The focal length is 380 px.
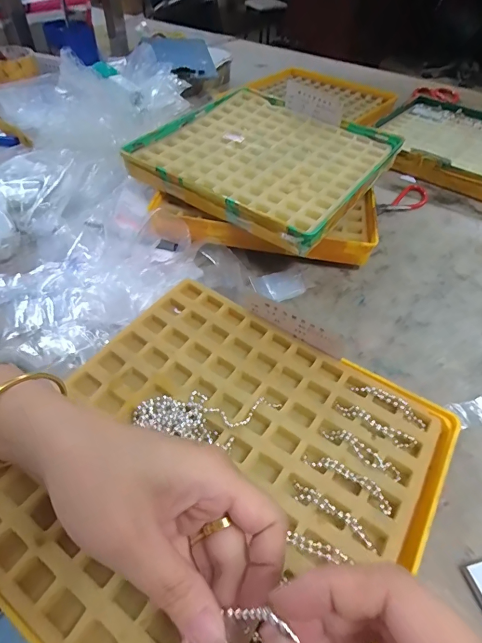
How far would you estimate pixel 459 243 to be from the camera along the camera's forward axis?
51.4cm

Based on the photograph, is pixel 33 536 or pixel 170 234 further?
pixel 170 234

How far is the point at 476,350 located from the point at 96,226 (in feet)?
1.47

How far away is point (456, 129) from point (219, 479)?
2.621 feet

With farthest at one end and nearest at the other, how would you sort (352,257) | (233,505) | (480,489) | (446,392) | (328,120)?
(328,120) > (352,257) > (446,392) > (480,489) > (233,505)

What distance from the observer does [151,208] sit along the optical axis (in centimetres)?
45.9

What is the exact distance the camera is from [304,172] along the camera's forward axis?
481 millimetres

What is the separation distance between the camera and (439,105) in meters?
0.76

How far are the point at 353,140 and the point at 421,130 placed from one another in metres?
0.26

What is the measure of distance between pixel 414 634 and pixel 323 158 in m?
0.50

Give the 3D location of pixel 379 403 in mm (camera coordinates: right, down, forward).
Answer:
(110, 65, 305)

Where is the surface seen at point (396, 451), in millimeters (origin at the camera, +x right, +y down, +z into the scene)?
(112, 94, 277)

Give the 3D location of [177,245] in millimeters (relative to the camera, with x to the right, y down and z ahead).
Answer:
(-77, -93, 467)

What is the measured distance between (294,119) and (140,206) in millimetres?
263

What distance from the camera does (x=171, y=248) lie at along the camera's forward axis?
1.550 ft

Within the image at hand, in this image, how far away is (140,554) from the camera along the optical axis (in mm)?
154

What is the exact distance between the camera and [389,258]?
0.49 m

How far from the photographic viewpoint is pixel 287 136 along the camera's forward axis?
53.2 centimetres

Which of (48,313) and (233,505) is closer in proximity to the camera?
(233,505)

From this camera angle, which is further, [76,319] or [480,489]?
[76,319]

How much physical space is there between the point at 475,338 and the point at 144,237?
383mm

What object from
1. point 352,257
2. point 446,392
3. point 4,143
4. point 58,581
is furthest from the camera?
point 4,143

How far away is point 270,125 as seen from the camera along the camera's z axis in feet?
1.80
